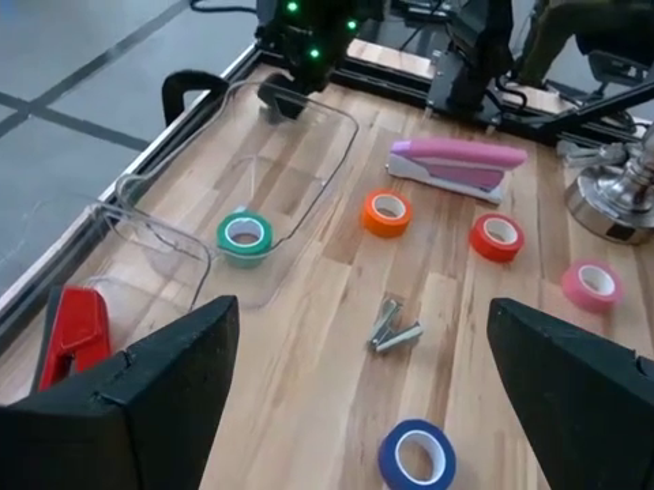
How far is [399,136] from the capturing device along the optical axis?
0.701 metres

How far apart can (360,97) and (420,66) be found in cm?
17.4

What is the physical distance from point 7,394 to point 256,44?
25.98 inches

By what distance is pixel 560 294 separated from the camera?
20.88 inches

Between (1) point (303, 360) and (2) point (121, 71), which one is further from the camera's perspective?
(2) point (121, 71)

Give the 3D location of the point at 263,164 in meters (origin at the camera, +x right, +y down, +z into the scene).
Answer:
(-0.089, -0.113, 0.616)

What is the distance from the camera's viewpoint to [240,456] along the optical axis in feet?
1.212

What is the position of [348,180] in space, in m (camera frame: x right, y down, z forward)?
(0.029, -0.090, 0.616)

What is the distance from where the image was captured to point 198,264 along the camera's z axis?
491mm

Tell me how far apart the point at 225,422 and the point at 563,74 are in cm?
277.9

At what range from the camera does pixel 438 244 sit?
0.559 m

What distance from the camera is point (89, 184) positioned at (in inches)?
67.47

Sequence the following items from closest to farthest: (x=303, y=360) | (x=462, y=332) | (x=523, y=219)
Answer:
1. (x=303, y=360)
2. (x=462, y=332)
3. (x=523, y=219)

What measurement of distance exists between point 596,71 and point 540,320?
2433 millimetres

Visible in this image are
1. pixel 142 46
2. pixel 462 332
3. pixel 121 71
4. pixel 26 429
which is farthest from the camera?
pixel 142 46

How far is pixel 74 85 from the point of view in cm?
214.1

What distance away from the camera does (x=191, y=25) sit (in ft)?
8.812

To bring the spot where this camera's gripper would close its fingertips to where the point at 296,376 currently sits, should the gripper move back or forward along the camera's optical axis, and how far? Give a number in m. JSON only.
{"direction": "forward", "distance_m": 0.313}

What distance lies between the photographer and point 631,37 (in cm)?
179.2

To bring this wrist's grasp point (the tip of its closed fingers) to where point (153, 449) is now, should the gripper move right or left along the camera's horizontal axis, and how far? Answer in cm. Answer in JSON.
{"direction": "left", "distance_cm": 3.5}

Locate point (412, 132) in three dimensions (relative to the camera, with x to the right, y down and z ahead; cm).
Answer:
(13.7, -18.2, 71.4)

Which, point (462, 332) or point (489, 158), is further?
point (489, 158)

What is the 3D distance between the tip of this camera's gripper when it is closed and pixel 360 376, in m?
0.340

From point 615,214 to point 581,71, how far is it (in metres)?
2.329

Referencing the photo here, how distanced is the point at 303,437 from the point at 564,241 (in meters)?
0.436

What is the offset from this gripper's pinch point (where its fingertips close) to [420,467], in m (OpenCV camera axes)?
(0.071, 0.172, 0.268)

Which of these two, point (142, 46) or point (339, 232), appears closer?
point (339, 232)
